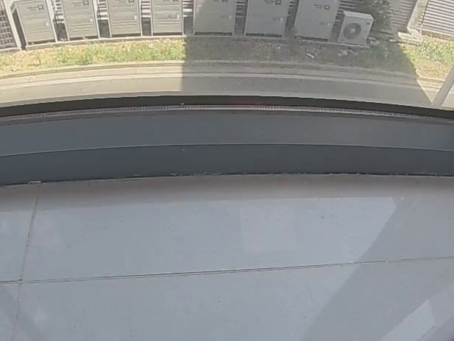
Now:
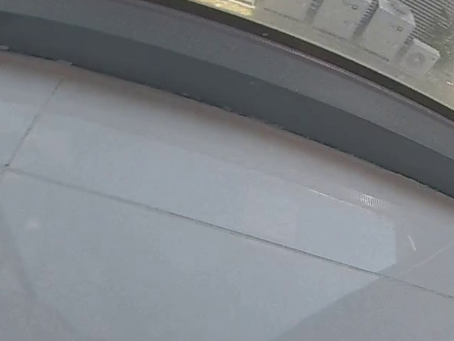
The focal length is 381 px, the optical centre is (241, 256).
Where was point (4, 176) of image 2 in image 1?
[21, 288]
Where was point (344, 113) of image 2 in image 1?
[269, 144]
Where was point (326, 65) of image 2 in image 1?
[243, 107]
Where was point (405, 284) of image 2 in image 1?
[366, 264]
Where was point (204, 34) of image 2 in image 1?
[137, 120]
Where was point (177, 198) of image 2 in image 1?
[159, 262]
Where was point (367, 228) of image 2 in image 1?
[320, 230]
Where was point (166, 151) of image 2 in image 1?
[139, 226]
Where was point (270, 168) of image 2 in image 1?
[225, 211]
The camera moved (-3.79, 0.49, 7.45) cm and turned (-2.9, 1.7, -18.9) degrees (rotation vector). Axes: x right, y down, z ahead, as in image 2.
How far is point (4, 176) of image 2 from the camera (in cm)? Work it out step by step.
Match in image 1: (21, 288)
Lens distortion: too large to triangulate
Estimated depth ≈ 28.5 cm
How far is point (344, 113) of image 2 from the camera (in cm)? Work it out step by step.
Match in image 1: (269, 144)
Lens distortion: too large to triangulate
Estimated depth ≈ 36.2 cm
